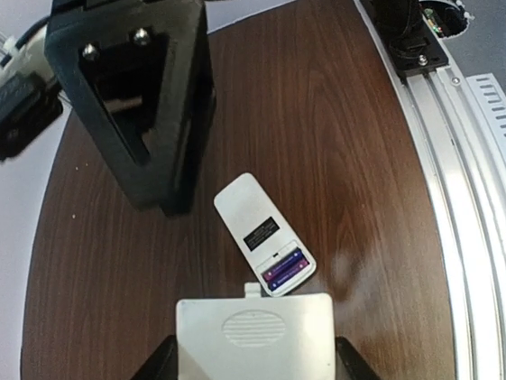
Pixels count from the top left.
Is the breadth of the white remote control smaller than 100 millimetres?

Yes

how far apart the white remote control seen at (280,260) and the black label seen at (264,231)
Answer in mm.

33

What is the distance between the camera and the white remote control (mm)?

279

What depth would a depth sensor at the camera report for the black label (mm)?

295

